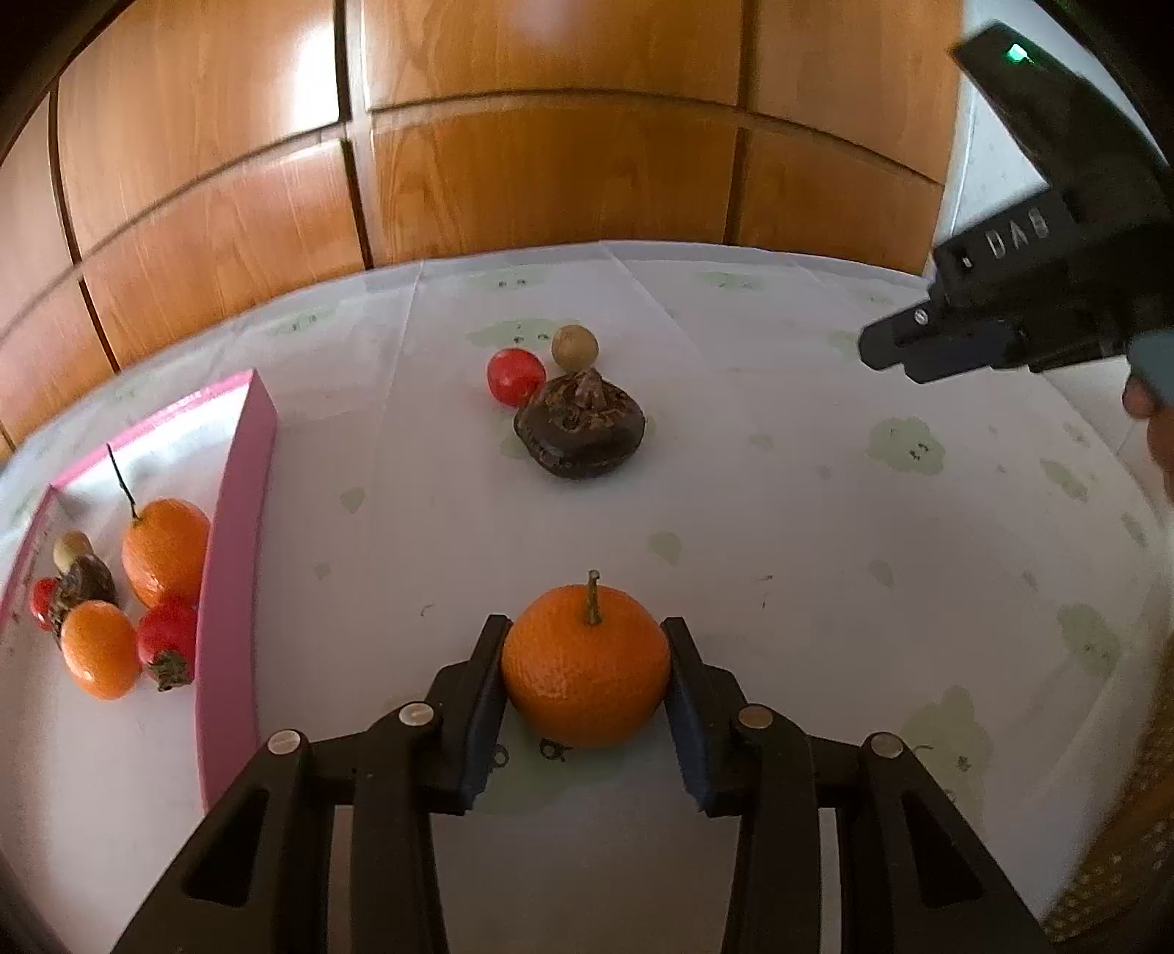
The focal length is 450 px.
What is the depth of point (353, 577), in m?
0.135
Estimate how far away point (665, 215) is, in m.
0.392
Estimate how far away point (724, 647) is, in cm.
12.3
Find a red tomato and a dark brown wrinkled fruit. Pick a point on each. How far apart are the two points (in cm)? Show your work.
Red tomato: pixel (515, 376), depth ~ 18.8 cm
Dark brown wrinkled fruit: pixel (580, 425), depth ~ 15.8 cm
Offset across the image ~ 4.0 cm
Depth offset = 18.8 - 15.8 = 3.0 cm
Distance = sqrt(offset across the image**2 + depth offset**2) = sqrt(4.0**2 + 3.0**2) = 5.0 cm
